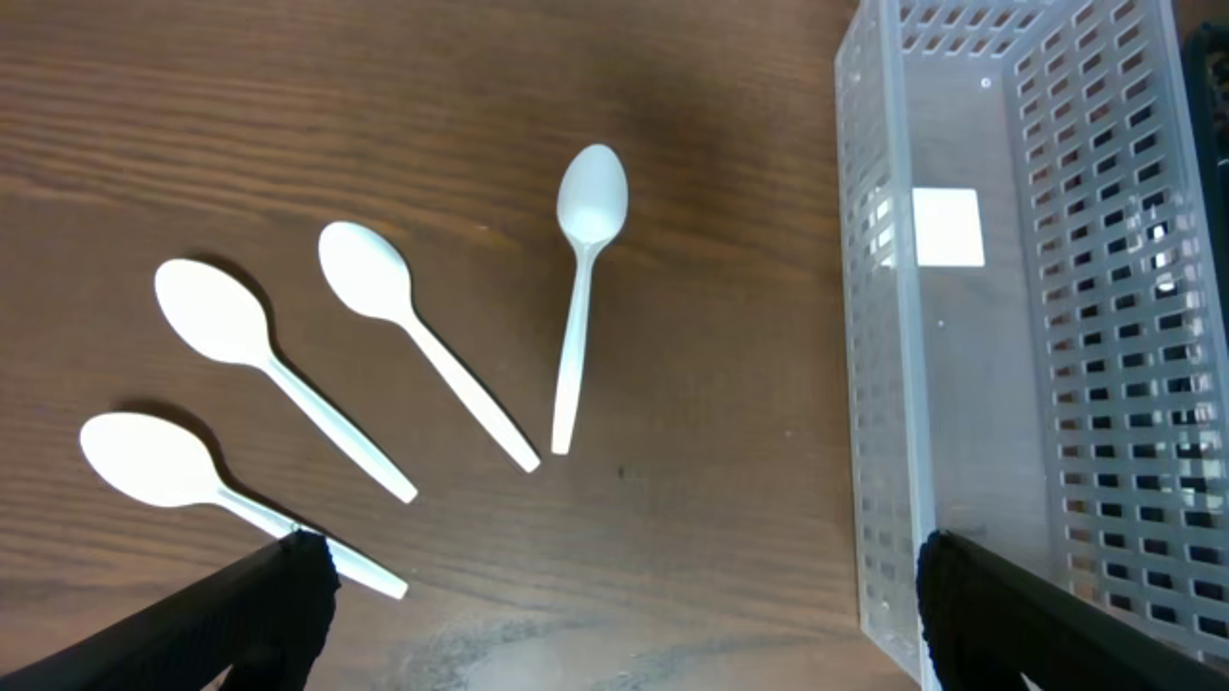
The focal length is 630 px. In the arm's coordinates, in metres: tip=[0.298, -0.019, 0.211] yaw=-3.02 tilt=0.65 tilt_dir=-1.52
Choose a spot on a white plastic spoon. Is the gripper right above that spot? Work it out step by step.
White plastic spoon: pixel (360, 260)
Going straight down, the gripper lands at: (589, 500)
Gap right in the picture ≈ -0.122 m
Gap up in the picture ≈ 0.121 m
Picture right, in the arm's axes = (cos(yaw), sin(yaw)) = (cos(-3.02), sin(-3.02)) = (-0.993, -0.121)
Picture up, in the arm's axes = (-sin(yaw), cos(yaw)) = (0.121, -0.993)
Move = gap right × picture right + gap up × picture up = -0.122 × (-0.993, -0.121) + 0.121 × (0.121, -0.993) = (0.136, -0.105) m
Goal = tip + move = (0.298, -0.019) + (0.136, -0.105) = (0.434, -0.124) m
Distance to move = √(0.136² + (-0.105)²) = 0.172 m
Lined up (within 0.02 m)? 0.172 ≥ 0.02, so no
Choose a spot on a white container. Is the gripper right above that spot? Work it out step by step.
White container: pixel (1039, 382)
Going straight down, the gripper lands at: (589, 500)
Gap right in the picture ≈ 0.239 m
Gap up in the picture ≈ 0.062 m
Picture right, in the arm's axes = (cos(yaw), sin(yaw)) = (cos(-3.02), sin(-3.02)) = (-0.993, -0.121)
Picture up, in the arm's axes = (-sin(yaw), cos(yaw)) = (0.121, -0.993)
Move = gap right × picture right + gap up × picture up = 0.239 × (-0.993, -0.121) + 0.062 × (0.121, -0.993) = (-0.230, -0.090) m
Goal = tip + move = (0.298, -0.019) + (-0.230, -0.090) = (0.068, -0.109) m
Distance to move = √((-0.230)² + (-0.090)²) = 0.247 m
Lined up (within 0.02 m)? 0.247 ≥ 0.02, so no
